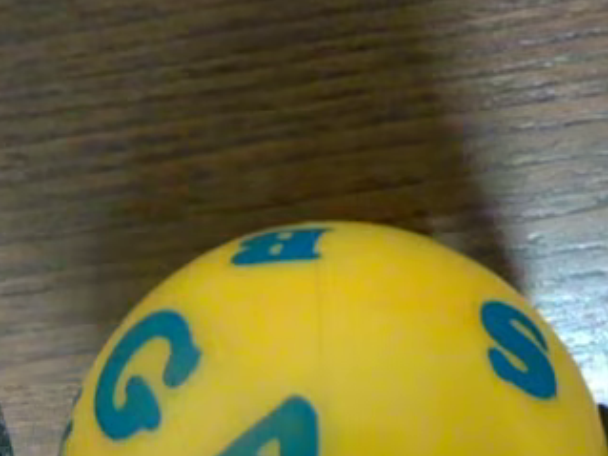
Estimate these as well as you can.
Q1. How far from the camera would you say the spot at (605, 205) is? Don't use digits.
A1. Eleven centimetres.

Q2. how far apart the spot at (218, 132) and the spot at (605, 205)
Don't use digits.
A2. Seven centimetres.

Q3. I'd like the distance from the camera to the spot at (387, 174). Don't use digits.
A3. Eleven centimetres.

